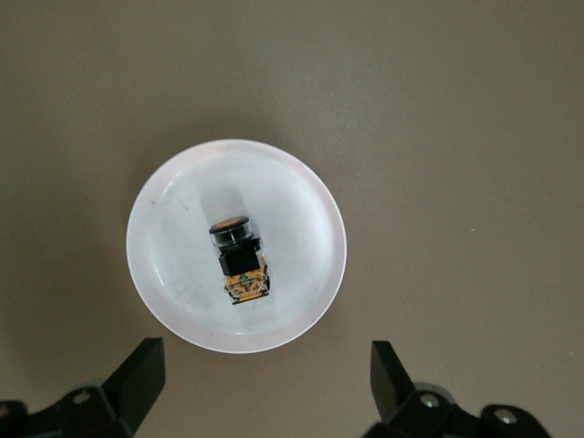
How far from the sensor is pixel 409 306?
32.4cm

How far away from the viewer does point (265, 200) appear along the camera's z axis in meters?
0.30

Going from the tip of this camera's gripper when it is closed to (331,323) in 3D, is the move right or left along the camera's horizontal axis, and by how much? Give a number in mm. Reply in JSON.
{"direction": "right", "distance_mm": 45}

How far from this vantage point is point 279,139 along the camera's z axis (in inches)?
11.77

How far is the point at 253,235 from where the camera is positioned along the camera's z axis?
0.31m

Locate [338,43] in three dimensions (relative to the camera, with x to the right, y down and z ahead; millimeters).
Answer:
(36, -144, 286)

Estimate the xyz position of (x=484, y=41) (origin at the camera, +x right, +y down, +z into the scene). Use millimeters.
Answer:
(156, -147, 286)

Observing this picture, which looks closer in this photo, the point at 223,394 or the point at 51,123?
the point at 51,123

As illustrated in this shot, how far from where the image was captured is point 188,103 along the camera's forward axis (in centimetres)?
29.4

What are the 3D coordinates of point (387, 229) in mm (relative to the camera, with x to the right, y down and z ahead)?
(82, 8, 312)

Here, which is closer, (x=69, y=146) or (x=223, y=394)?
(x=69, y=146)

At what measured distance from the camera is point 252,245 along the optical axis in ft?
0.94

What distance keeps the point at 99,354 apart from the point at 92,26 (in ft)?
0.95

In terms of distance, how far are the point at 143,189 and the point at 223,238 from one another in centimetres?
8.0

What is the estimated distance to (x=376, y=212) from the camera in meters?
0.31

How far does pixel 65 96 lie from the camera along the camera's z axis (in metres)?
0.29

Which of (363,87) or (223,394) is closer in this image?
(363,87)

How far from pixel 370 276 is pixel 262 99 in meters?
0.18

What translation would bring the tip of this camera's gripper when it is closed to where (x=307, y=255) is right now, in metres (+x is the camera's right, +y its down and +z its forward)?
(0.023, -0.029, 0.148)

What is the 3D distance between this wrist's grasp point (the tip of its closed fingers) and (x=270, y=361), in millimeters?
185

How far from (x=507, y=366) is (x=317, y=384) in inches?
7.23

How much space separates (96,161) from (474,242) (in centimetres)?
33.9

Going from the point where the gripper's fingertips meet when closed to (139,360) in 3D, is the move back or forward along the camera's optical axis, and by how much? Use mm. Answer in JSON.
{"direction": "back", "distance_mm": 36}

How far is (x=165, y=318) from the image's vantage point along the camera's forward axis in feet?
1.01

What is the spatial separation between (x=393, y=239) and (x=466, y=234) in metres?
0.07
